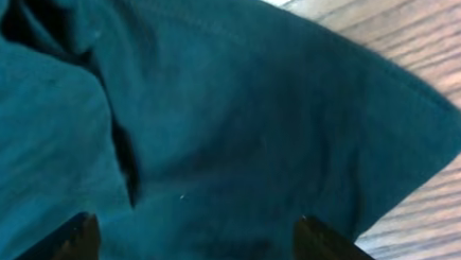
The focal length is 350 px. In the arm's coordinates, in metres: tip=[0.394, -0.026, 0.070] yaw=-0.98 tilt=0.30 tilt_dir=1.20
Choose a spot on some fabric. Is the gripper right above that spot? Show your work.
Fabric: at (83, 84)
Going straight down, the gripper lands at: (221, 147)
Error right in the picture ≈ -0.072 m
Error up in the picture ≈ 0.029 m
Picture right, in the arm's axes = (cos(yaw), sin(yaw)) = (cos(-0.98), sin(-0.98)) = (0.557, -0.830)
Picture up, in the arm's axes = (-sin(yaw), cos(yaw)) = (0.830, 0.557)
Move = error right × picture right + error up × picture up = -0.072 × (0.557, -0.830) + 0.029 × (0.830, 0.557) = (-0.016, 0.076) m
New position = tip + move = (0.394, -0.026) + (-0.016, 0.076) = (0.378, 0.050) m
Distance to move = √((-0.016)² + 0.076²) = 0.078 m
Lined up (within 0.02 m)? 0.078 ≥ 0.02, so no
